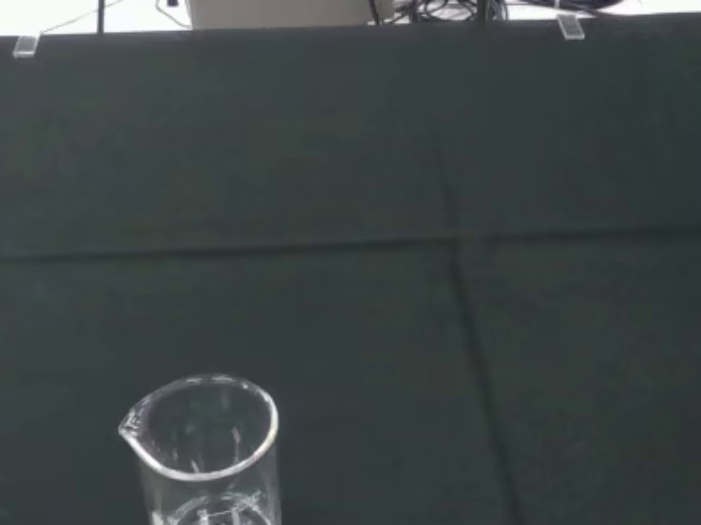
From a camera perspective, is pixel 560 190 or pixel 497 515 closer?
pixel 497 515

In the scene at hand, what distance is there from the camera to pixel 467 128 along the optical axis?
35.14 inches

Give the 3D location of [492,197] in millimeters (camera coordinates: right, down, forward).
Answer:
(106, -48, 816)

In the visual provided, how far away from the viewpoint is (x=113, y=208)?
0.808 m

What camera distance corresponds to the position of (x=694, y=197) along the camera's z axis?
815 mm

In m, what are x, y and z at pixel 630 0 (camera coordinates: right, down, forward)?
(0.627, -0.587, 2.484)

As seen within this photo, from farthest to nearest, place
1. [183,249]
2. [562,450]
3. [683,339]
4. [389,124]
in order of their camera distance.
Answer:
1. [389,124]
2. [183,249]
3. [683,339]
4. [562,450]

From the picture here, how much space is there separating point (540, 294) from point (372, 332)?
0.119 metres

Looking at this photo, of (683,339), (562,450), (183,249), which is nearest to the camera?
(562,450)

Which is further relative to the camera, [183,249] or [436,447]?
[183,249]

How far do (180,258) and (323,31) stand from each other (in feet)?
1.157

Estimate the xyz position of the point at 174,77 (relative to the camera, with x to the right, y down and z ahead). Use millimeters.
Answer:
(-152, -160, 959)

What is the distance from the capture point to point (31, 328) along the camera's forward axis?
0.704 m

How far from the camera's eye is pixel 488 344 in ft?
2.264

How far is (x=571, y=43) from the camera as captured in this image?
1.005 m

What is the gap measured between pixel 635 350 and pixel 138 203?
0.371 metres

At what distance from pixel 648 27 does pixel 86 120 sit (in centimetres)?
51.8

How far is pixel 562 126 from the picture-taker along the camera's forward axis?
0.895m

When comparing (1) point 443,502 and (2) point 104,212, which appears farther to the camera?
(2) point 104,212

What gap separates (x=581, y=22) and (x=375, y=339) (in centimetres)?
48.7

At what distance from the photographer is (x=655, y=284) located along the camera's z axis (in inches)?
29.02

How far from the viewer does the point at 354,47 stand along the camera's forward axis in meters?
1.002

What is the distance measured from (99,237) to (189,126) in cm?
15.6
